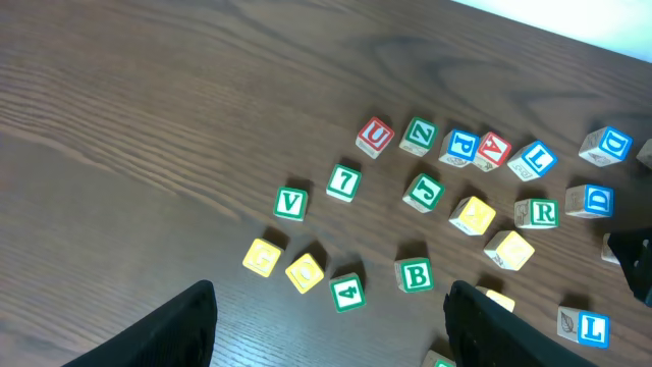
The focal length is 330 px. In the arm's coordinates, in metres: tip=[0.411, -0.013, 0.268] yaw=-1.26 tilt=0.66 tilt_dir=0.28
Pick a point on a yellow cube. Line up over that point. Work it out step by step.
Yellow cube: at (304, 271)
Going straight down, the gripper lands at: (320, 265)
Error right in the image ≈ -0.016 m
Error up in the image ≈ -0.006 m
Image right, in the arm's axes = (cos(yaw), sin(yaw)) = (cos(-1.26), sin(-1.26)) = (0.306, -0.952)
Image up, in the arm's axes = (-sin(yaw), cos(yaw)) = (0.952, 0.306)
Move = error right · image right + error up · image up = -0.016 · (0.306, -0.952) + (-0.006) · (0.952, 0.306) = (-0.011, 0.013) m
Target = tip + move = (0.411, -0.013) + (-0.011, 0.013) = (0.400, 0.000) m
Length of the move = √((-0.011)² + 0.013²) = 0.017 m
Lined up before the move (within 0.02 m)? 0.017 < 0.02, so yes
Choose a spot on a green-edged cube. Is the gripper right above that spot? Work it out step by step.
Green-edged cube: at (344, 177)
Going straight down, the gripper lands at: (320, 265)
Error right in the image ≈ 0.024 m
Error up in the image ≈ 0.091 m
Image right, in the arm's axes = (cos(yaw), sin(yaw)) = (cos(-1.26), sin(-1.26)) = (0.306, -0.952)
Image up, in the arm's axes = (-sin(yaw), cos(yaw)) = (0.952, 0.306)
Move = error right · image right + error up · image up = 0.024 · (0.306, -0.952) + 0.091 · (0.952, 0.306) = (0.094, 0.005) m
Target = tip + move = (0.411, -0.013) + (0.094, 0.005) = (0.505, -0.008) m
Length of the move = √(0.094² + 0.005²) = 0.094 m
Lined up (within 0.02 m)? 0.094 ≥ 0.02, so no
